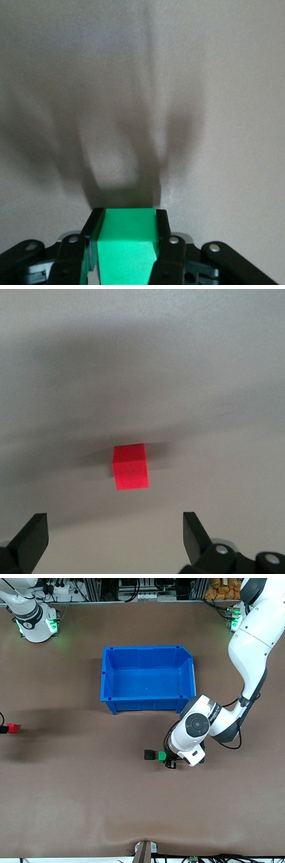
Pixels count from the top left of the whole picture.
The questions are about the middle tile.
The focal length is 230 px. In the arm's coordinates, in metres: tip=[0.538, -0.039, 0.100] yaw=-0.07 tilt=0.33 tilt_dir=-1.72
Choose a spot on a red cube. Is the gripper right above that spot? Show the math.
Red cube: pixel (131, 468)
Spot straight below the gripper: (121, 454)
Offset right in the picture ≈ 0.011 m
Offset up in the picture ≈ -0.010 m
Picture right, in the arm's axes = (cos(yaw), sin(yaw)) = (cos(-0.07), sin(-0.07)) = (0.998, -0.070)
Picture up, in the arm's axes = (-sin(yaw), cos(yaw)) = (0.070, 0.998)
Move = offset right * picture right + offset up * picture up = 0.011 * (0.998, -0.070) + (-0.010) * (0.070, 0.998) = (0.010, -0.011) m
Target = tip + move = (0.538, -0.039) + (0.010, -0.011) = (0.548, -0.050) m
Distance to move = sqrt(0.010^2 + (-0.011)^2) = 0.015 m
Lined up (within 0.02 m)? 0.015 < 0.02, so yes
